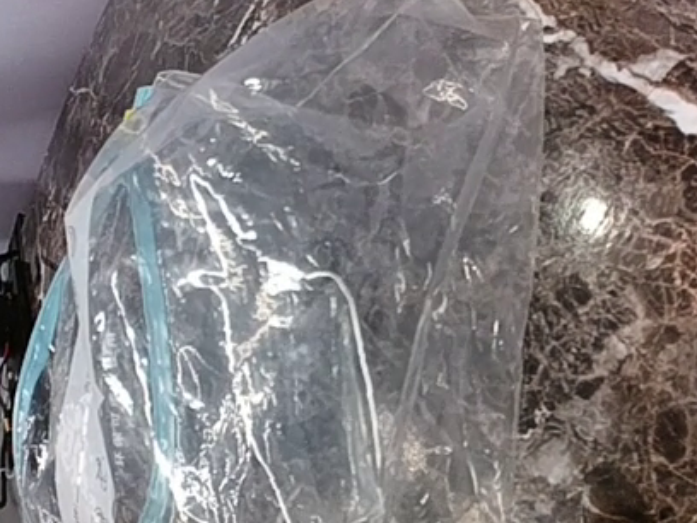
**Question:** What's the camera's distance to the point at (335, 190)? No need to be exact. Use a full sentence.
**Answer:** The camera is separated from the point at (335, 190) by 0.16 m.

**Question:** I'm wondering how far the point at (660, 323) is from the point at (612, 246). No need to be exact. Reply in plain English.
**Answer:** Straight-line distance, the point at (612, 246) to the point at (660, 323): 0.02 m.

**Question:** what depth is the point at (591, 414) at
No need to be exact. Use a full sentence.
**Answer:** The point at (591, 414) has a depth from the camera of 0.12 m.

**Question:** need distance the point at (335, 190) to the point at (371, 400)
No need to be exact. Use a full sentence.
**Answer:** From the point at (335, 190) to the point at (371, 400) it is 0.06 m.

**Question:** For this image, determine the depth of the point at (612, 246). No need to be exact. Use a full sentence.
**Answer:** The camera's distance to the point at (612, 246) comes out to 0.12 m.

**Question:** how far away is the point at (612, 347) from the camera in this shot
No need to be exact. Use a full sentence.
**Answer:** In camera coordinates, the point at (612, 347) has a depth of 0.12 m.

